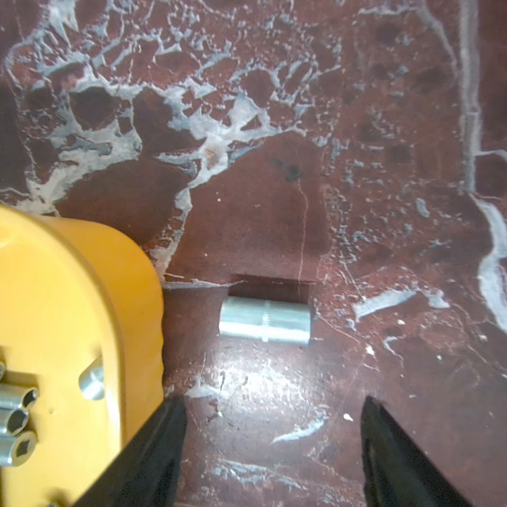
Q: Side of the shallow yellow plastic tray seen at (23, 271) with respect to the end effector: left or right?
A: left
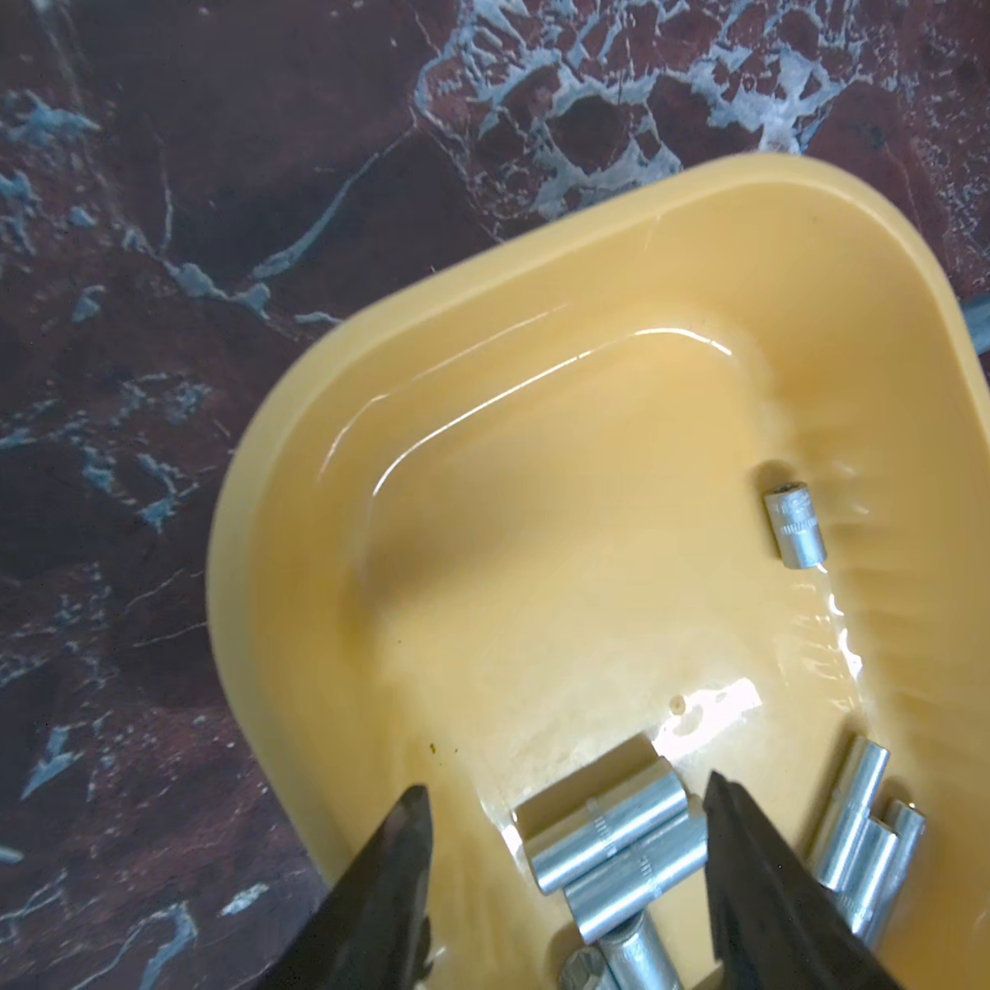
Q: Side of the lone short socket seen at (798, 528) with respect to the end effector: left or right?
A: right
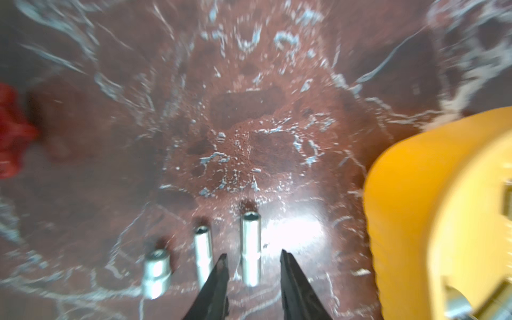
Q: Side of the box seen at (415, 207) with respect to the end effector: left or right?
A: right
